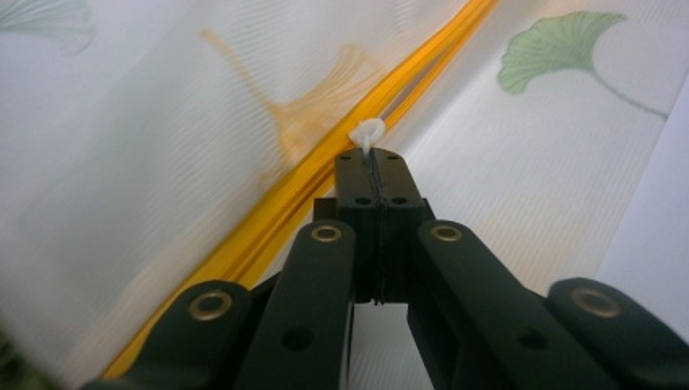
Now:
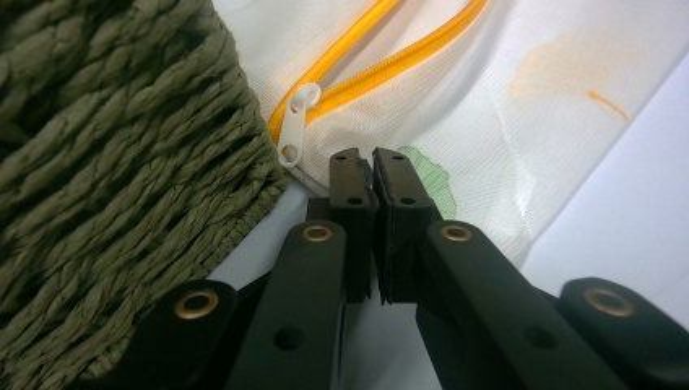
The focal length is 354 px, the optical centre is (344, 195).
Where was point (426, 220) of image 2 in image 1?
on the gripper
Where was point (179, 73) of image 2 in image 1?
moved
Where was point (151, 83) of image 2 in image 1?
moved
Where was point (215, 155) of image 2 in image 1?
moved
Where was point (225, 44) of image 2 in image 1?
moved
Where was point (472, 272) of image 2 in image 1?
on the gripper
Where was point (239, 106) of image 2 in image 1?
moved
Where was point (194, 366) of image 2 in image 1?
on the gripper
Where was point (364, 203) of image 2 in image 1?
on the gripper
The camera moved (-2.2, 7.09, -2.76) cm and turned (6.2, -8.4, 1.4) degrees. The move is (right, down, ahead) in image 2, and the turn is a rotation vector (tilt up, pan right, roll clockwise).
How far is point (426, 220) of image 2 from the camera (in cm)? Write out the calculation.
In image 1: it moves with the camera, so can't triangulate
Estimated depth ≈ 8.3 cm
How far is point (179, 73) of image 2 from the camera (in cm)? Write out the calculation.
In image 1: it moved, so can't triangulate
Estimated depth ≈ 5.9 cm
